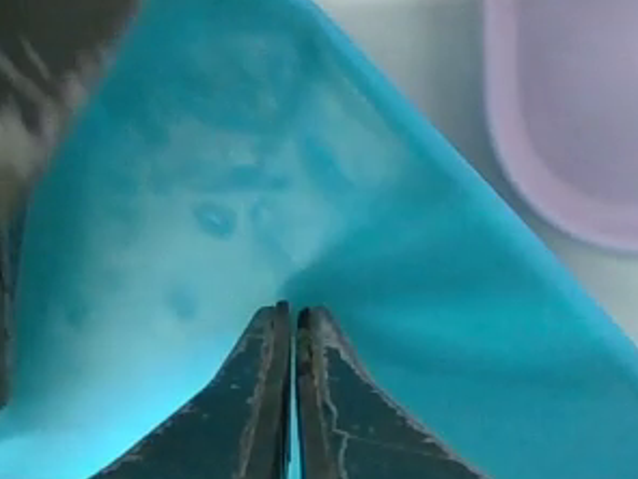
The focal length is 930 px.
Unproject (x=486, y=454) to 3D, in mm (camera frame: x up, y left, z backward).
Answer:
(-34, -27, -151)

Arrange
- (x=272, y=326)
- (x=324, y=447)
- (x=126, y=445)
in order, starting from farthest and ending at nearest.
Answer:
(x=126, y=445), (x=272, y=326), (x=324, y=447)

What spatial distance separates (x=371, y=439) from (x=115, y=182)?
7.4 cm

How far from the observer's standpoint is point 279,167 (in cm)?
14.6

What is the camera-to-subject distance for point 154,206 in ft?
0.49

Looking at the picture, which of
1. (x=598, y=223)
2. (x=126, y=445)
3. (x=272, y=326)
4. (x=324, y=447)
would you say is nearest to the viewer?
(x=324, y=447)

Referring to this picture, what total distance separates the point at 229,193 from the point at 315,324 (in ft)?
0.09

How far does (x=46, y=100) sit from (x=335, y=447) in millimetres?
45

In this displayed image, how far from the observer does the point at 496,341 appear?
147 millimetres

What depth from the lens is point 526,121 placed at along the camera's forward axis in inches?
8.05

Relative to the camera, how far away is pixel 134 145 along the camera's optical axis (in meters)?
0.15

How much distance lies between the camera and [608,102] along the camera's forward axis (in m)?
0.20

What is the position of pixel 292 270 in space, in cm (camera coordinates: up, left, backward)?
(-0.5, 0.4, -14.9)

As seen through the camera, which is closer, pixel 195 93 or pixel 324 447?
pixel 324 447

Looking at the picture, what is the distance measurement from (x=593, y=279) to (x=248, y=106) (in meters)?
0.10

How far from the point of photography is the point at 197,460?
85 millimetres

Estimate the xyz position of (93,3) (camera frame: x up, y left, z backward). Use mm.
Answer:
(16, 15, -63)

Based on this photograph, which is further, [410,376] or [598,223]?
[598,223]

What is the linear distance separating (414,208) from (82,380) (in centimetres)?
6.1

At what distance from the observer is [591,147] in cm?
20.5

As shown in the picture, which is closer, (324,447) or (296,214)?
(324,447)

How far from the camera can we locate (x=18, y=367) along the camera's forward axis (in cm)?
15.5
